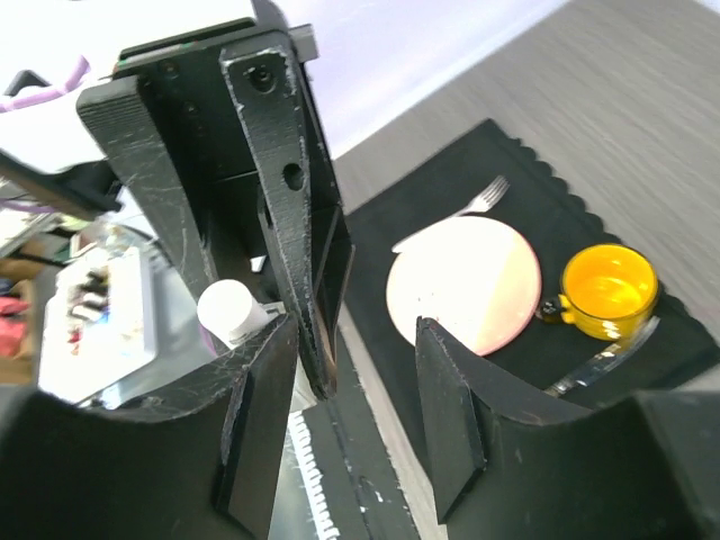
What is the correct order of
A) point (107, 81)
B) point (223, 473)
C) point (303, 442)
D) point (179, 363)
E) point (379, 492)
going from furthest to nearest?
point (179, 363)
point (303, 442)
point (379, 492)
point (107, 81)
point (223, 473)

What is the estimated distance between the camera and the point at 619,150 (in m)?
0.605

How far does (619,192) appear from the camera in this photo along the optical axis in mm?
581

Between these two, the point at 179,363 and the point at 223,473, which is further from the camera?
the point at 179,363

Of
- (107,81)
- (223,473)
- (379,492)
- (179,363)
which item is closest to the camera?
(223,473)

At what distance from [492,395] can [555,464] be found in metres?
0.029

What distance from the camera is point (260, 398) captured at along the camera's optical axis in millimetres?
98

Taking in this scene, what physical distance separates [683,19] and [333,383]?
79.6 cm

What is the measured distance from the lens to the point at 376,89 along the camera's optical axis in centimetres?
84.0

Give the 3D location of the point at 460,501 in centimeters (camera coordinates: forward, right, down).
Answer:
(8.2, 1.9, 4.4)

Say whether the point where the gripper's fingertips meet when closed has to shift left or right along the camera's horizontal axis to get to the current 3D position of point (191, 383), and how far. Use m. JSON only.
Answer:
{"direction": "left", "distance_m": 0.030}

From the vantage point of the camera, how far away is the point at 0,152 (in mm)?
382

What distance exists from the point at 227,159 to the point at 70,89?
0.259 metres

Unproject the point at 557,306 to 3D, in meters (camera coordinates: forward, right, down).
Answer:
(0.487, 0.217, 0.041)

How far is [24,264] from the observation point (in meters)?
2.575

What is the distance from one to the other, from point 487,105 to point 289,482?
66.6 cm

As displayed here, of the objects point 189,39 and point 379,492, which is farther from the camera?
point 379,492

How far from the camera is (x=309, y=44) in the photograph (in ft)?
0.494

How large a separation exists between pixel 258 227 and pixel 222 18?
0.269 feet

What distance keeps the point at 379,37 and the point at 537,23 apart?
278mm

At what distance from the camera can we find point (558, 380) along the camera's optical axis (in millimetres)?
514

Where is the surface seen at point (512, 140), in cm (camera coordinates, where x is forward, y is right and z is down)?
(68.2, 23.4, -20.1)

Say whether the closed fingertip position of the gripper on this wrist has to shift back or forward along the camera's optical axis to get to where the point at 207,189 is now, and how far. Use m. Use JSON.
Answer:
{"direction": "forward", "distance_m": 0.026}

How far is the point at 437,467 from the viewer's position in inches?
4.16

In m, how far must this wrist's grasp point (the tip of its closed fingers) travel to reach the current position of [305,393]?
0.032

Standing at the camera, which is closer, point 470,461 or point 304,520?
point 470,461

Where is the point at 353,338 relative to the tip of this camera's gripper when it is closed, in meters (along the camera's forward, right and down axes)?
(0.514, -0.009, 0.085)
